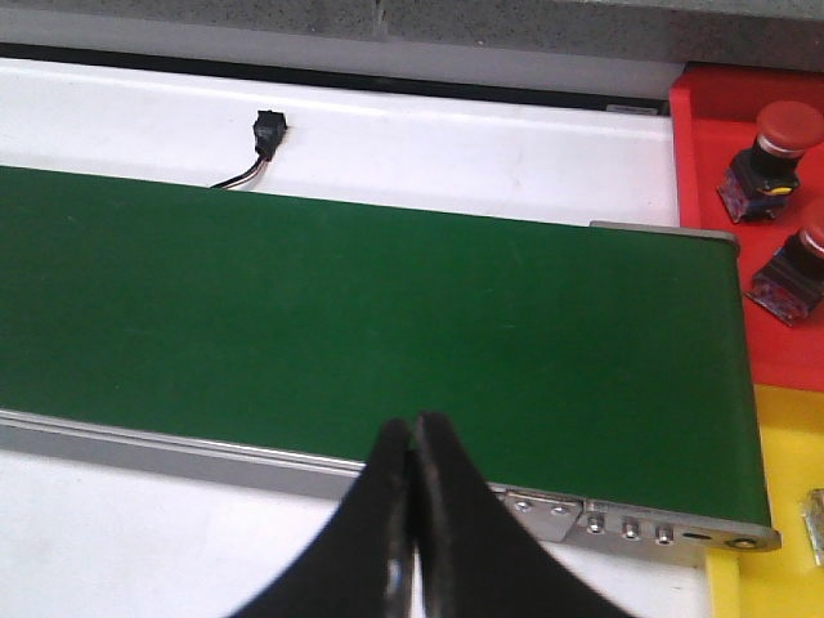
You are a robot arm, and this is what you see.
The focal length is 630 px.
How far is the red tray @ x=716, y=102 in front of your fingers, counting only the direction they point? 387 mm.
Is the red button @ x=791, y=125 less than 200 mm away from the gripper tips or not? No.
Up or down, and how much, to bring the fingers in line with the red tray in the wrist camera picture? Up by 38 mm.
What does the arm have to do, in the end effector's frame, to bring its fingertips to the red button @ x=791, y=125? Right by 215 mm, then up by 33 mm, then forward by 282 mm.
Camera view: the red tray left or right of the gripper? Right.
